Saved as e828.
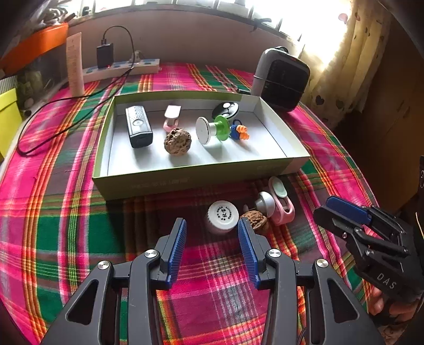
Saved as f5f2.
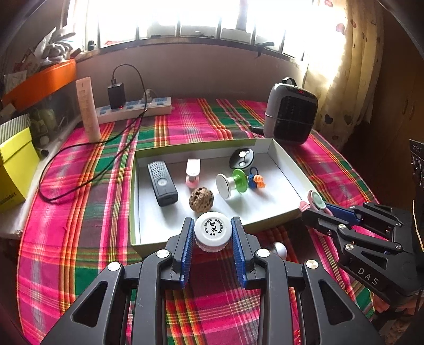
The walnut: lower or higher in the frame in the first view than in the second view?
higher
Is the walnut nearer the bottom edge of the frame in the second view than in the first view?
yes
